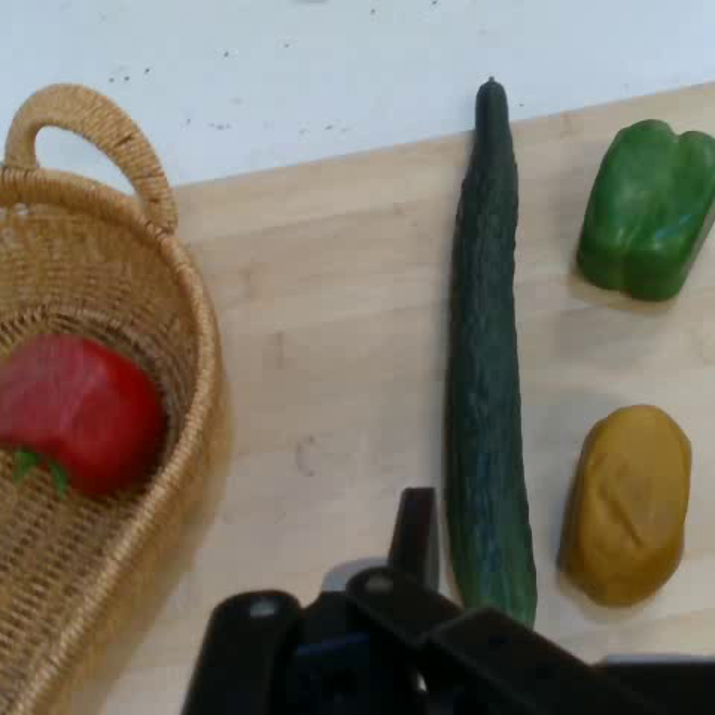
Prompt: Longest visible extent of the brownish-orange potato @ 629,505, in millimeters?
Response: About 90 millimeters.

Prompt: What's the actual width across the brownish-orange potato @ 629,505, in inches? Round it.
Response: About 2 inches.

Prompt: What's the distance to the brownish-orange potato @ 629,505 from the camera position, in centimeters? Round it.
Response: About 39 centimeters.

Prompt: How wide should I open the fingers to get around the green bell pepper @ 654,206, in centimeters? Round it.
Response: About 6 centimeters.

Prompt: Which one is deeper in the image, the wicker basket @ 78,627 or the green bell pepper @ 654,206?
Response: The green bell pepper.

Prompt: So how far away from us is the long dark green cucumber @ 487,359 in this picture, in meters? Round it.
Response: About 0.45 meters.

